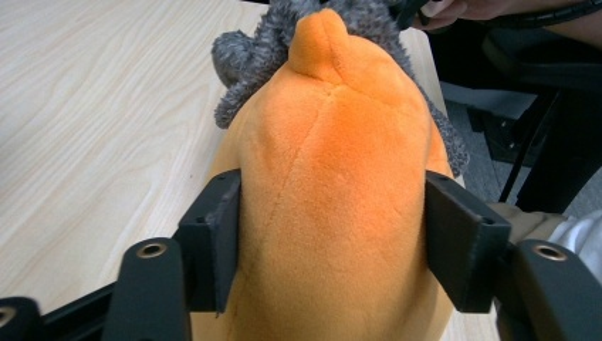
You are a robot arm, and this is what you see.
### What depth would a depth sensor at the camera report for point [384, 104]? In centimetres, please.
9.1 cm

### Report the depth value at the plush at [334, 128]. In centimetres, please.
8.6 cm

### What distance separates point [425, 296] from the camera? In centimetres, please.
8.9 cm

